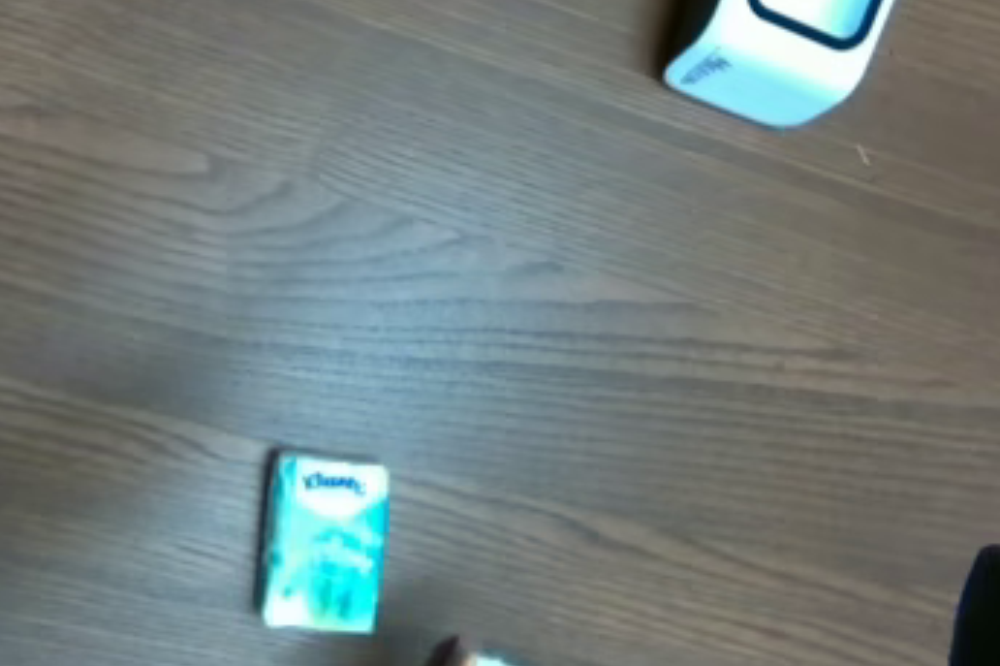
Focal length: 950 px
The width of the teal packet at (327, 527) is 5.3 centimeters.
